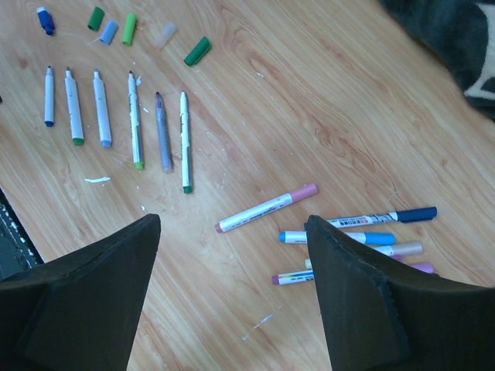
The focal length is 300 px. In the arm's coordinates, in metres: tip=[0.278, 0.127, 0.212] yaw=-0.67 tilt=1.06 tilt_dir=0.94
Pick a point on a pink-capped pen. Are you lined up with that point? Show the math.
Pink-capped pen: at (267, 207)
Going straight down, the gripper lands at: (252, 233)
Offset right in the picture ≈ 0.017 m
Offset up in the picture ≈ 0.029 m
Picture right, in the arm's axes = (cos(yaw), sin(yaw)) = (cos(-0.67), sin(-0.67)) = (0.784, -0.621)
Picture up, in the arm's axes = (-sin(yaw), cos(yaw)) = (0.621, 0.784)
Move = offset right × picture right + offset up × picture up = 0.017 × (0.784, -0.621) + 0.029 × (0.621, 0.784) = (0.031, 0.012) m
Goal = tip + move = (0.278, 0.127) + (0.031, 0.012) = (0.309, 0.139) m
Length of the move = √(0.031² + 0.012²) = 0.033 m
Lined up (within 0.02 m)? 0.033 ≥ 0.02, so no
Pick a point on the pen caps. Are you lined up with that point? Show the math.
Pen caps: at (129, 28)
Going straight down, the gripper lands at: (252, 233)
Offset right in the picture ≈ -0.163 m
Offset up in the picture ≈ 0.268 m
Picture right, in the arm's axes = (cos(yaw), sin(yaw)) = (cos(-0.67), sin(-0.67)) = (0.784, -0.621)
Picture up, in the arm's axes = (-sin(yaw), cos(yaw)) = (0.621, 0.784)
Move = offset right × picture right + offset up × picture up = -0.163 × (0.784, -0.621) + 0.268 × (0.621, 0.784) = (0.039, 0.311) m
Goal = tip + move = (0.278, 0.127) + (0.039, 0.311) = (0.317, 0.438) m
Length of the move = √(0.039² + 0.311²) = 0.313 m
Lined up (within 0.02 m)? 0.313 ≥ 0.02, so no
